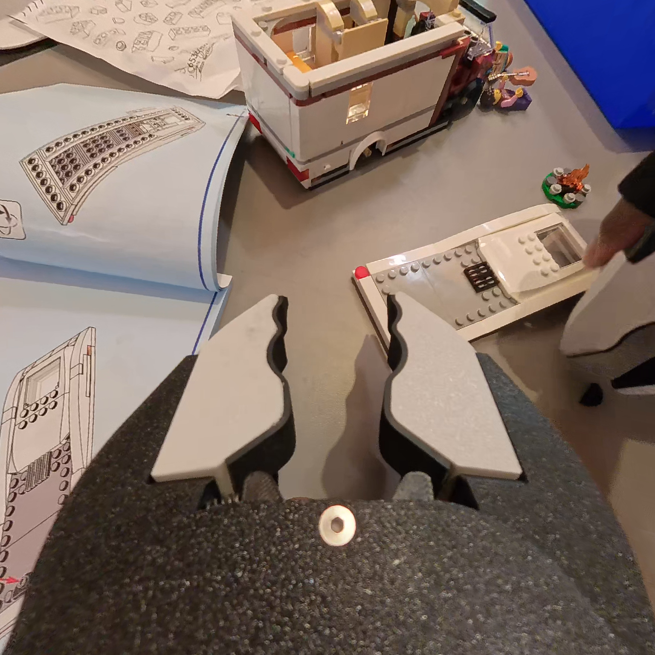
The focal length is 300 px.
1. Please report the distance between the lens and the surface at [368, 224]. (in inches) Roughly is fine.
I'd say 8 inches.
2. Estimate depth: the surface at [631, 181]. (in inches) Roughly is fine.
That's 5 inches.
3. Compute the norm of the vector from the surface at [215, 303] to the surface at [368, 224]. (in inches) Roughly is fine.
Straight line: 4 inches.
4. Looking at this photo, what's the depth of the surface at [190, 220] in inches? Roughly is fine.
Looks like 6 inches.
